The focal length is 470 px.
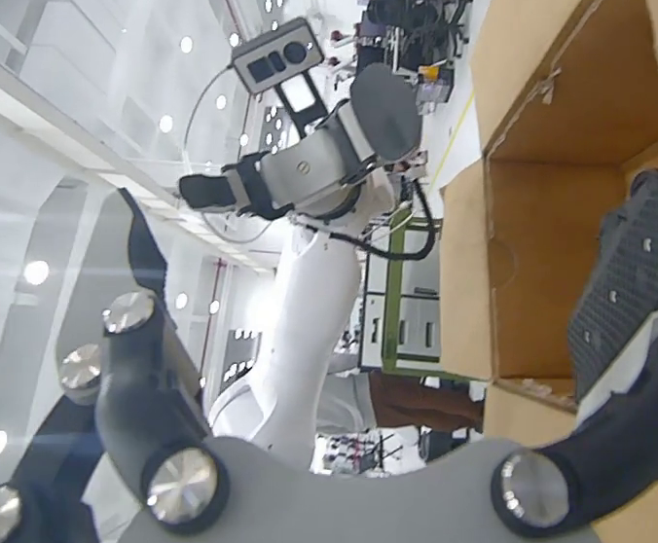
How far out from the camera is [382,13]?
3879 millimetres

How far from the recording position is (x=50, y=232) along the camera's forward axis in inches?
204.48

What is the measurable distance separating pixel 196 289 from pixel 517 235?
23.879 feet

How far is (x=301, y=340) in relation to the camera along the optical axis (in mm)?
453

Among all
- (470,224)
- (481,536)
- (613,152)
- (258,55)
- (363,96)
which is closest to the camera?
(481,536)

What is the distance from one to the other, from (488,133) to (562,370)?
0.241 meters

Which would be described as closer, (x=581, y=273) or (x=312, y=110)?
(x=312, y=110)

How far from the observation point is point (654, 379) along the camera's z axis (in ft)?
0.215

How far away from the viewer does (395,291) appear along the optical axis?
2201 millimetres

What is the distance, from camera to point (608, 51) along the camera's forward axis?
0.263m

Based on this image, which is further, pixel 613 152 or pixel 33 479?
pixel 613 152

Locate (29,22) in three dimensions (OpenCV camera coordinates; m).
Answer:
(-3.086, -2.481, 4.507)

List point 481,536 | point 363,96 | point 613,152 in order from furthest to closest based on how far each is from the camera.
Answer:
point 613,152 → point 363,96 → point 481,536

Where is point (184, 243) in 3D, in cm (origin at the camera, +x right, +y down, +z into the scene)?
(-213.0, -41.9, 707.9)

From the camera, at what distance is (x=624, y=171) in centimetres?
45.3

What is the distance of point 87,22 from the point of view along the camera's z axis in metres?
4.796

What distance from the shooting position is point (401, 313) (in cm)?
230.1

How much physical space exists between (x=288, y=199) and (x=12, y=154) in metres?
5.673

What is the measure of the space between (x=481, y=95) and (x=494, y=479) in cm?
46.9

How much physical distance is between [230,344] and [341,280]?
7.188 m

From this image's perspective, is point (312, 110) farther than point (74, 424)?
Yes

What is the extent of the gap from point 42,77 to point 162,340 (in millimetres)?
5737

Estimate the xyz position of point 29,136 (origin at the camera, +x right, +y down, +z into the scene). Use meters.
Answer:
(-3.152, -1.392, 4.916)
